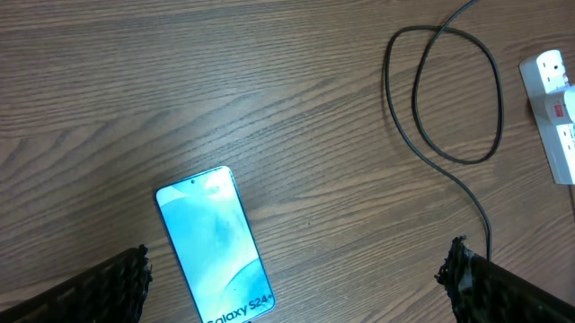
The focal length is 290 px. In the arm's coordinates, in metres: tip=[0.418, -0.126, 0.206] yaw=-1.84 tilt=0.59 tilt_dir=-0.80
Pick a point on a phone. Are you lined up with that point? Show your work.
Phone: pixel (202, 212)
Spot straight below the gripper: (220, 204)
Gap right in the picture: about -0.018 m
Gap up in the picture: about -0.007 m
Picture right, in the arm's axes = (cos(yaw), sin(yaw)) = (cos(-1.84), sin(-1.84)) = (-0.266, -0.964)
Picture up, in the arm's axes = (-sin(yaw), cos(yaw)) = (0.964, -0.266)
Move = gap right * picture right + gap up * picture up = -0.018 * (-0.266, -0.964) + (-0.007) * (0.964, -0.266) = (-0.002, 0.019) m
Goal = tip + move = (0.418, -0.126) + (-0.002, 0.019) = (0.416, -0.107) m
Length of the move = sqrt((-0.002)^2 + 0.019^2) = 0.019 m
Lined up (within 0.02 m)? 0.019 < 0.02, so yes
